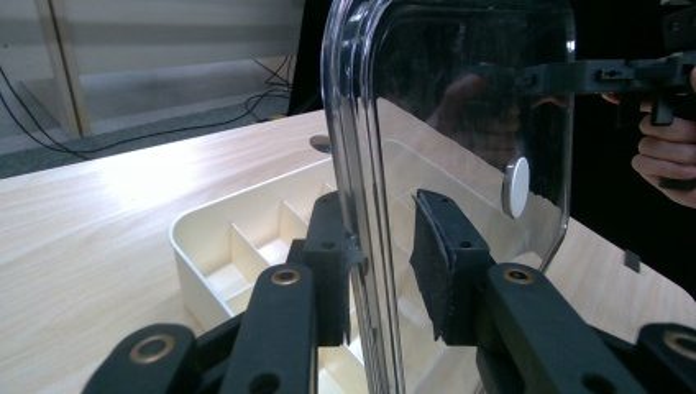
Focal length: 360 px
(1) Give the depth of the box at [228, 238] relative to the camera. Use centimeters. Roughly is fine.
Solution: 32 centimeters
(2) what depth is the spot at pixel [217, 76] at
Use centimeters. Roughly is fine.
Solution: 179 centimeters
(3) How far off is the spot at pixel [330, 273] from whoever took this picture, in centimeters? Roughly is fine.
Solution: 8 centimeters
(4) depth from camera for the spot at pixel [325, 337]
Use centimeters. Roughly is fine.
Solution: 8 centimeters
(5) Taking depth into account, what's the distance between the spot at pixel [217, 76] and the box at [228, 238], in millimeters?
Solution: 1704 millimeters
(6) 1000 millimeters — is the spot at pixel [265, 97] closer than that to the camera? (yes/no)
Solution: no
